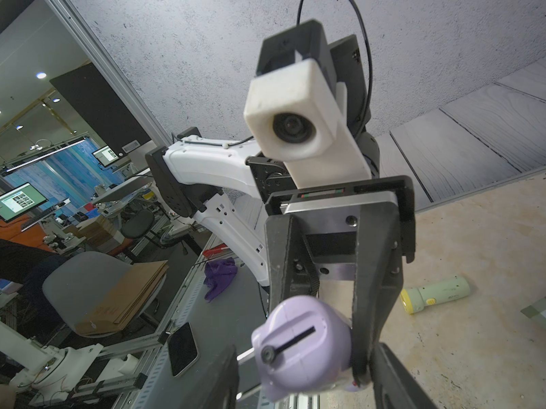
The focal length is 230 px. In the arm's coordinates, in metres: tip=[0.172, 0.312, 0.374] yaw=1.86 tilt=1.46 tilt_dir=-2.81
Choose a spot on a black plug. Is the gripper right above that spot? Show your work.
Black plug: at (268, 353)
Where the gripper would land: (308, 348)
Error right in the image ≈ -0.012 m
Error up in the image ≈ -0.006 m
Image right, in the arm's axes = (cos(yaw), sin(yaw)) = (cos(1.86), sin(1.86)) = (-0.285, 0.958)
Image up, in the arm's axes = (-sin(yaw), cos(yaw)) = (-0.958, -0.285)
Move = error right × image right + error up × image up = -0.012 × (-0.285, 0.958) + (-0.006) × (-0.958, -0.285) = (0.009, -0.010) m
Target = tip + move = (0.172, 0.312) + (0.009, -0.010) = (0.181, 0.302) m
Length of the move = √(0.009² + (-0.010)²) = 0.013 m
Lined up (within 0.02 m)? 0.013 < 0.02, so yes
